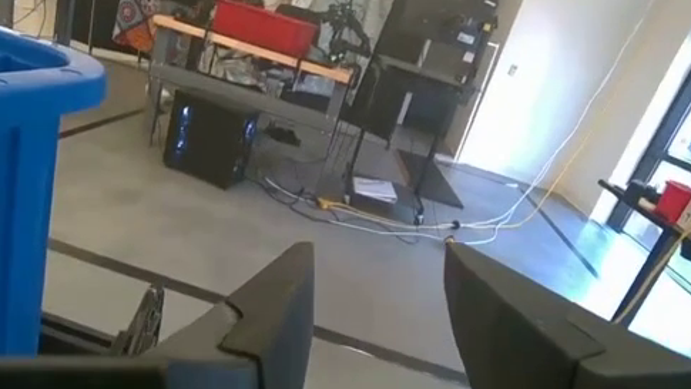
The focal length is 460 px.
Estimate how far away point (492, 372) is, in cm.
7.7
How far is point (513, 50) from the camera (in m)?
3.990
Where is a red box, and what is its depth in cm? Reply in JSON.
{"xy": [247, 23], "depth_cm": 272.0}
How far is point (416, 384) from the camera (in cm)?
168.1
